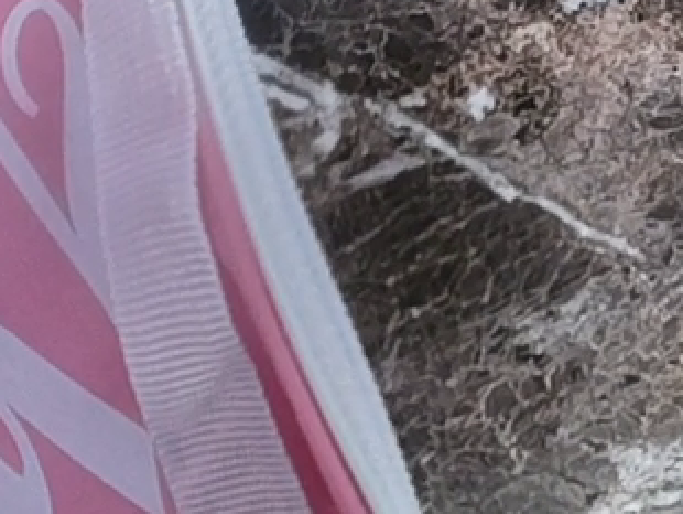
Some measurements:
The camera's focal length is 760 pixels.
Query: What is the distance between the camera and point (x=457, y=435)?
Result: About 7.3 inches.
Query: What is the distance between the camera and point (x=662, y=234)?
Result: About 7.9 inches.
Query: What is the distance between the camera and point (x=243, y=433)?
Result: About 4.6 inches.
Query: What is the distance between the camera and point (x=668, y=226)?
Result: About 7.9 inches.
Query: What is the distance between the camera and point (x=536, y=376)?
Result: About 7.5 inches.
